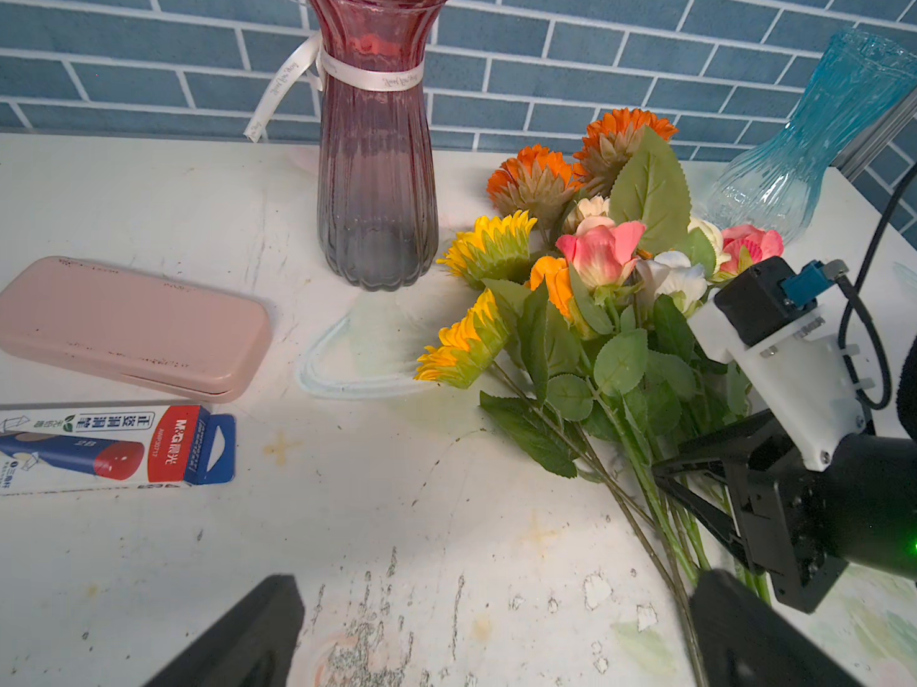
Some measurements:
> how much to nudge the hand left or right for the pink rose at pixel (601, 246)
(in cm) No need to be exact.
right 8 centimeters
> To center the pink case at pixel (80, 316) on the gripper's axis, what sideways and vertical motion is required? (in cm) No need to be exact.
left 28 centimeters, then down 2 centimeters
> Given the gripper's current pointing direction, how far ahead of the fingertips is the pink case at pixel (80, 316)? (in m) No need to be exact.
0.19 meters
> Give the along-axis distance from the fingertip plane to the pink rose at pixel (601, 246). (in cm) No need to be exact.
25 centimeters
